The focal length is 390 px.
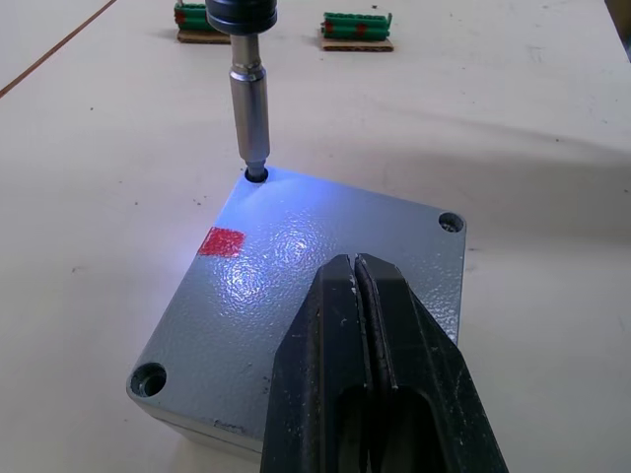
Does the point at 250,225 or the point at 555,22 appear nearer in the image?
the point at 250,225

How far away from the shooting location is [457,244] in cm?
11.1

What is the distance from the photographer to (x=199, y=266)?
0.10 metres

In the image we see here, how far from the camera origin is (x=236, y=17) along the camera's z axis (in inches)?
3.29

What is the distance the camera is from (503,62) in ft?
0.92

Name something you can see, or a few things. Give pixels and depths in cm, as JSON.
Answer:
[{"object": "lid", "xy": [296, 296], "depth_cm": 10.1}]

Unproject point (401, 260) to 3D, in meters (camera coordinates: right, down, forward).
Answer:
(0.024, 0.007, 0.106)

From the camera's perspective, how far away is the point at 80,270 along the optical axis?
155 mm

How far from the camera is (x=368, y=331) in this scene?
71mm

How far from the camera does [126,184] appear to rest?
18.2cm

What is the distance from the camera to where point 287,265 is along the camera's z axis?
106mm

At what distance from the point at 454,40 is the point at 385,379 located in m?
0.30

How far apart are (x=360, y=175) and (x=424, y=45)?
0.15 m

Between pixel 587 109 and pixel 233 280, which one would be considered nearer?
pixel 233 280

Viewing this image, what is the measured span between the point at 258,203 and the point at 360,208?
3.1 cm

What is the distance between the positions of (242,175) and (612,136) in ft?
0.80

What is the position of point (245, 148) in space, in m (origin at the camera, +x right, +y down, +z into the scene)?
(-0.020, -0.025, 0.112)

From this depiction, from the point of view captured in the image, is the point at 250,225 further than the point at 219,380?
Yes
